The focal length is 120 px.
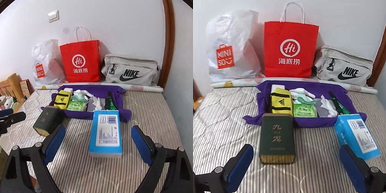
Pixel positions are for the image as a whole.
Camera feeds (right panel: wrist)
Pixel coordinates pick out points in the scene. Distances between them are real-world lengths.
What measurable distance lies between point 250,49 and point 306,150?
439mm

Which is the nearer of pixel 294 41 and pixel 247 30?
pixel 247 30

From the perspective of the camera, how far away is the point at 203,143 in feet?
0.881

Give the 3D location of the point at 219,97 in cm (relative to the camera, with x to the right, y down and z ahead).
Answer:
(-29.8, -0.5, 43.4)

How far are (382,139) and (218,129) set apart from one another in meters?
0.594

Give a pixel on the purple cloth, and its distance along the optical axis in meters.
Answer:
(310, 123), 0.336 meters

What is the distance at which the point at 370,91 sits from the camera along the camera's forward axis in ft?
1.810

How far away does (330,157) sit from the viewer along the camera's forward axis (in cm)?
27.3

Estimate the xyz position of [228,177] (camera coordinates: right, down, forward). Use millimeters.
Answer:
(-43, 53, 57)

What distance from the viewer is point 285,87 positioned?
48.6 centimetres

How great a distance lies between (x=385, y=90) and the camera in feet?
1.939

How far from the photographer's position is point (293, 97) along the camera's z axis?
416mm

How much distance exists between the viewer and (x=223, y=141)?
0.945ft

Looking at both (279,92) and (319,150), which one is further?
(279,92)

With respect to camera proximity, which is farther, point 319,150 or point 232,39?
point 232,39

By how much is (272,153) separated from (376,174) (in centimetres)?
20.2

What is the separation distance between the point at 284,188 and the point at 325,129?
8.64 inches

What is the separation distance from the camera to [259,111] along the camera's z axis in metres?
0.351
